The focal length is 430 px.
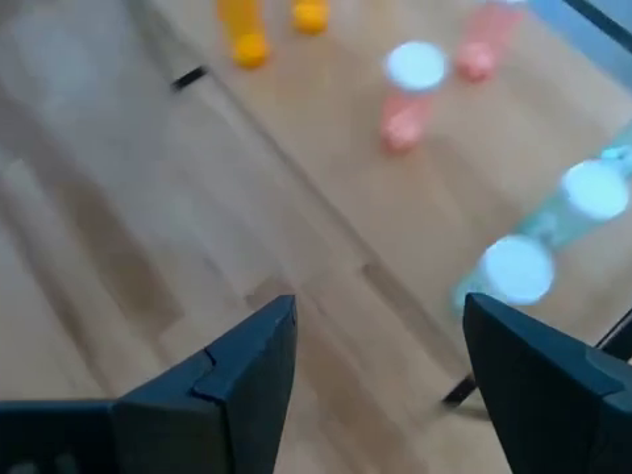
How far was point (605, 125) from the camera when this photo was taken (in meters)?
0.247

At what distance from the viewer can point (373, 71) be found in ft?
0.877

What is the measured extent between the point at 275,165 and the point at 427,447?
28.0 cm

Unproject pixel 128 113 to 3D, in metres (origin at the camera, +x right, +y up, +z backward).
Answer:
(-0.188, 0.124, -0.443)

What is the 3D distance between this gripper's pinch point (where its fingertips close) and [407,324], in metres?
0.265

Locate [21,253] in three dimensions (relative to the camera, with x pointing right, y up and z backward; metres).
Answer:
(-0.261, -0.015, -0.397)

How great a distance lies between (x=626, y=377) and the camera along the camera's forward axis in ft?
0.197

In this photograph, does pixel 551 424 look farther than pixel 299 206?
No

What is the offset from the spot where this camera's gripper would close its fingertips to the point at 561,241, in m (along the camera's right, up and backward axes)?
(0.103, 0.017, -0.094)

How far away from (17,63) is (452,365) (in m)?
0.529

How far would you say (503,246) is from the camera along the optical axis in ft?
0.529

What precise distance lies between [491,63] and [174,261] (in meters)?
0.297

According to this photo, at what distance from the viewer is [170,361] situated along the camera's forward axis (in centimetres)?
35.9

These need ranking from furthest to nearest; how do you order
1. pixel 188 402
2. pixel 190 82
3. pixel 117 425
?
pixel 190 82 → pixel 188 402 → pixel 117 425

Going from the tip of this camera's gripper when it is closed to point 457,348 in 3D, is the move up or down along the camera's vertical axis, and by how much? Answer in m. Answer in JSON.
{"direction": "down", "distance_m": 0.037}

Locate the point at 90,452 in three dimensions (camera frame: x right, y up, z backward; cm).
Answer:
(-1.9, -1.8, -3.8)

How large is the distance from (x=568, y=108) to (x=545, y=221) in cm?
10.0

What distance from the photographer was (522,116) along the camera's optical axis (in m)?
0.252

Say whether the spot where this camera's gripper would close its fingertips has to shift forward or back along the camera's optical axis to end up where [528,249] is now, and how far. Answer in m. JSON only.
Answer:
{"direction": "forward", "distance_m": 0.053}

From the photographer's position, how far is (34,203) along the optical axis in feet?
1.357

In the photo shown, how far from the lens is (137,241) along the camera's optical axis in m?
0.396

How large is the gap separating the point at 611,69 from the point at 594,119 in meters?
0.043

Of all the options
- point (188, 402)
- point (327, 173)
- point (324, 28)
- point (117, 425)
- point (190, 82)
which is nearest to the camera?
point (117, 425)

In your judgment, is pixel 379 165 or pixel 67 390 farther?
pixel 67 390

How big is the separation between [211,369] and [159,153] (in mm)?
396

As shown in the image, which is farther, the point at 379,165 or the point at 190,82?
the point at 190,82

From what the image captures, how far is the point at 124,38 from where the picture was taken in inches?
18.71
